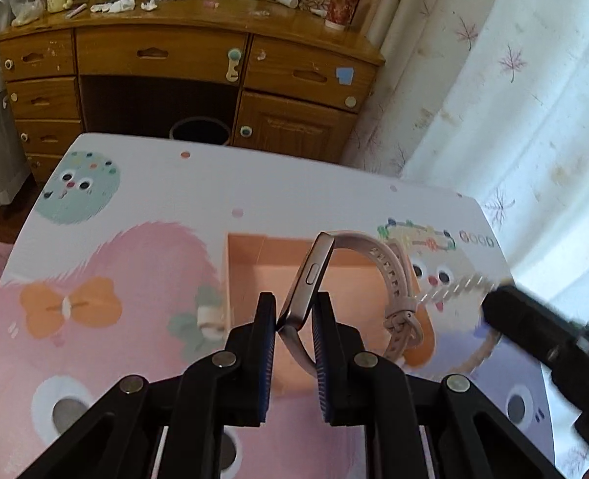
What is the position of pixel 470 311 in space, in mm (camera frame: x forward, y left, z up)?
(328, -223, -93)

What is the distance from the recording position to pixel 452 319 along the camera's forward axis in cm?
31.3

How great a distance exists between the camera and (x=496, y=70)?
0.352 meters

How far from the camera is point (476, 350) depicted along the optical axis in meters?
0.292

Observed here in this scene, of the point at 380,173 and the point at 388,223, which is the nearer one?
the point at 388,223

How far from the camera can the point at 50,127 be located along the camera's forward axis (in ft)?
2.321

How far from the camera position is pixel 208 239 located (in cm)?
29.6

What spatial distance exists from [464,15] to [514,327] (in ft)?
1.951

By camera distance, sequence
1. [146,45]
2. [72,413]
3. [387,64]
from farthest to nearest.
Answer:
[387,64] > [146,45] > [72,413]

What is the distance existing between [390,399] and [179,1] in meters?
1.010

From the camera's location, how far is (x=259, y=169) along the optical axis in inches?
14.78

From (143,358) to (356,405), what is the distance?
0.681ft

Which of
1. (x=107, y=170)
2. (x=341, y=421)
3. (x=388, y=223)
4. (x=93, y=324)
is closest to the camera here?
(x=341, y=421)

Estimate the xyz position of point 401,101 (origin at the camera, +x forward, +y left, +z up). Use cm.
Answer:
(61.7, -25.2, 31.8)

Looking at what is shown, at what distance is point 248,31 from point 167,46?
0.211 m

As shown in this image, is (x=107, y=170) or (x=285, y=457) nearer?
(x=285, y=457)

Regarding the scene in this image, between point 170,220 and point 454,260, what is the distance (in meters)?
0.361

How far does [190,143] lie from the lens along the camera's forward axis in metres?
0.373

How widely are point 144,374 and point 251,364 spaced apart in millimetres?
178

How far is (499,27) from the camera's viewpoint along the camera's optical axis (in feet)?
0.996

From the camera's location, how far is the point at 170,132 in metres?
1.040

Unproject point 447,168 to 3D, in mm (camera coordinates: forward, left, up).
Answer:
(507, -291, 131)

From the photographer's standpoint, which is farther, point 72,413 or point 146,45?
point 146,45
